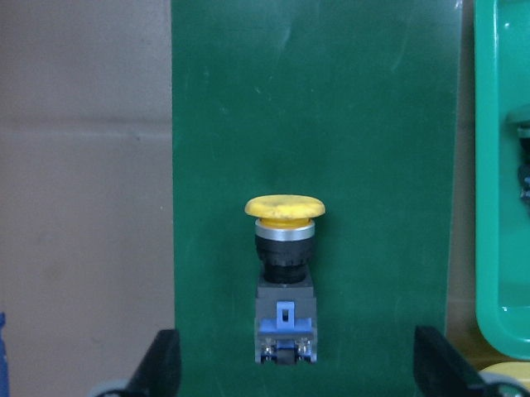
The arm brings its fingertips to the green tray at pixel x=501, y=21 by translating the gripper 14.6cm right, 16.9cm up and 11.2cm forward.
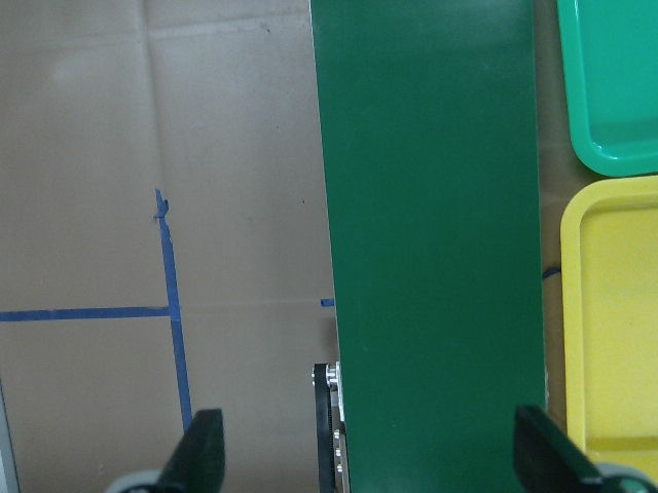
The arm brings its fingertips to the green tray at pixel x=609, y=35 by translating the gripper 20.8cm right, 20.5cm up and 23.4cm forward.
